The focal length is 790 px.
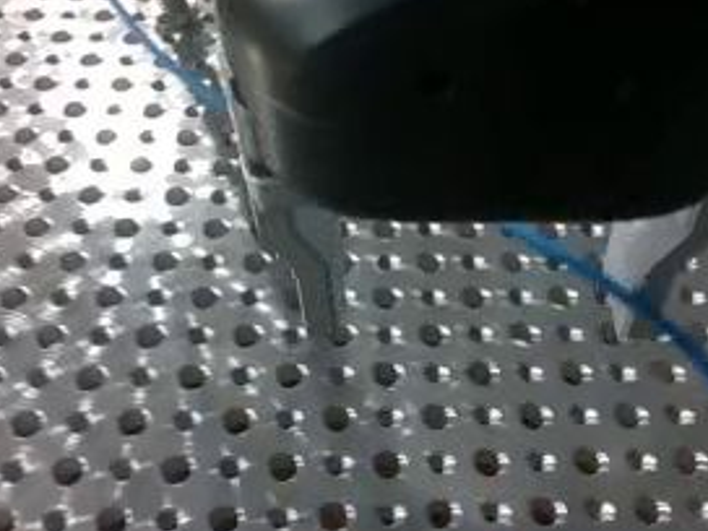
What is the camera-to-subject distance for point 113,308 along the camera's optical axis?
249 millimetres

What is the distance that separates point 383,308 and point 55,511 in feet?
0.349

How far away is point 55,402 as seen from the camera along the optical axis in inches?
9.07

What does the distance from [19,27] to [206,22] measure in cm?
7.3

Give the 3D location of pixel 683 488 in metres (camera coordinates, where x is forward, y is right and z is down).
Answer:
(0.211, 0.091, 0.061)

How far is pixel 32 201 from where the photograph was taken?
0.276 meters

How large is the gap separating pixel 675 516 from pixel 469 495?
5.6cm

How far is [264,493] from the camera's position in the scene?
0.699 ft

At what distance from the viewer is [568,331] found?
24.4 centimetres

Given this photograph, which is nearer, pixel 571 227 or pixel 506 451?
pixel 506 451

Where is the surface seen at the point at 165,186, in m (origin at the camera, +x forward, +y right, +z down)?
(0.280, -0.065, -0.027)

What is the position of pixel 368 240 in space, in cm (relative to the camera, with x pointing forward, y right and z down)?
(26.4, 0.5, -0.8)

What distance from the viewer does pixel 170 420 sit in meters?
0.226

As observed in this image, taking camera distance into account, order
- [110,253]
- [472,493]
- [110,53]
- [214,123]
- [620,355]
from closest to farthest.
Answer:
1. [472,493]
2. [620,355]
3. [110,253]
4. [214,123]
5. [110,53]

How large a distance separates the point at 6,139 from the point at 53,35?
6.0 centimetres

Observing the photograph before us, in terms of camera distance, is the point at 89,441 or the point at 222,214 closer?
the point at 89,441

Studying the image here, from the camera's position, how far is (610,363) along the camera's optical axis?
23.5cm

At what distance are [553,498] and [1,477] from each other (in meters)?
0.147

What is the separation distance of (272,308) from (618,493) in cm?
11.6

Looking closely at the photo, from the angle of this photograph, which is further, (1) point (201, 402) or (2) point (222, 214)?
(2) point (222, 214)

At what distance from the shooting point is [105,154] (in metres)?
0.289

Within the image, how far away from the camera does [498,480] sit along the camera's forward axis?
0.700 feet

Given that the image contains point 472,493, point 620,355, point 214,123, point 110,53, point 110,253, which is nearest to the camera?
point 472,493
